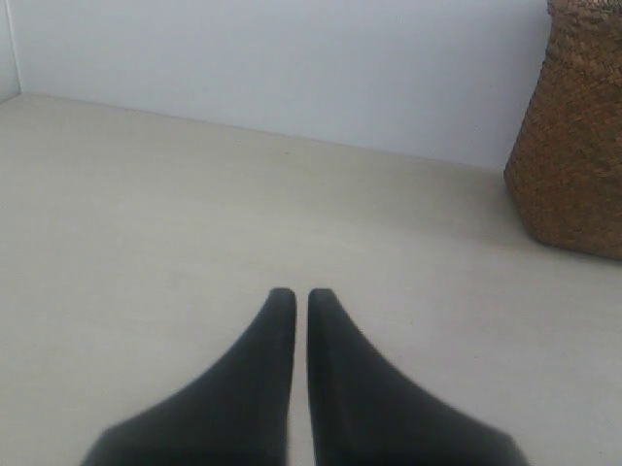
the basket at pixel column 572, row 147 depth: 47 cm
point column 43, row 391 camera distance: 30 cm
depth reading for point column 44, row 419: 29 cm
